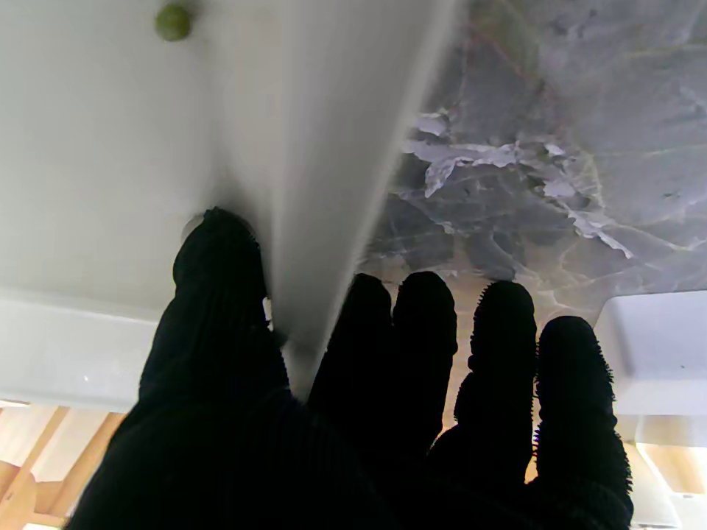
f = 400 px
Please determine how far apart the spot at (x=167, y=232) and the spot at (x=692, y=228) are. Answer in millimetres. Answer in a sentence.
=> The distance is about 147 millimeters.
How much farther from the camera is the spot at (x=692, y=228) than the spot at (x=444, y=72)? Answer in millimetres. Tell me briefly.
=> 31 millimeters farther.
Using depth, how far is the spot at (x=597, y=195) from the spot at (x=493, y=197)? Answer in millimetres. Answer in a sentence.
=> The distance is about 25 millimeters.
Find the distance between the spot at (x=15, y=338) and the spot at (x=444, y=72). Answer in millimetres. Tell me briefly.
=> Best guess: 204 millimeters.
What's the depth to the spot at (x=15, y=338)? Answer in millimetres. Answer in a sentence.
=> It's about 176 millimeters away.
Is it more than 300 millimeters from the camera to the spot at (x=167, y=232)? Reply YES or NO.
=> NO
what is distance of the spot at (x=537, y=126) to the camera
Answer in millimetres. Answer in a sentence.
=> That's 82 millimeters.
